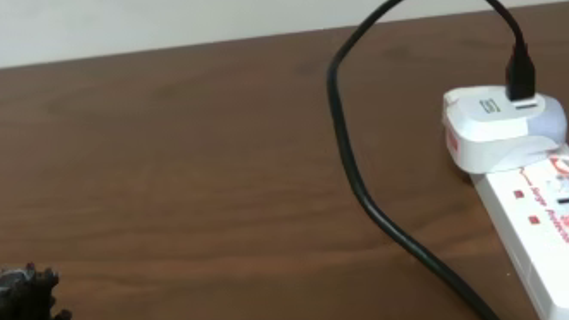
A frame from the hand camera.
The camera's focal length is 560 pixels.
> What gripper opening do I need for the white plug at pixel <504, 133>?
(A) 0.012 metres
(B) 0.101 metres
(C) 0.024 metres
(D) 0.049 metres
D
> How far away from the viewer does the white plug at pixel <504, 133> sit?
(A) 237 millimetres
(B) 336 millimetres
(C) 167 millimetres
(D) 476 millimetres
B
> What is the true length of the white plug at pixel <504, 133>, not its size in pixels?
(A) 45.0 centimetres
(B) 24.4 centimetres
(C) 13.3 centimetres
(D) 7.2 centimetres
D
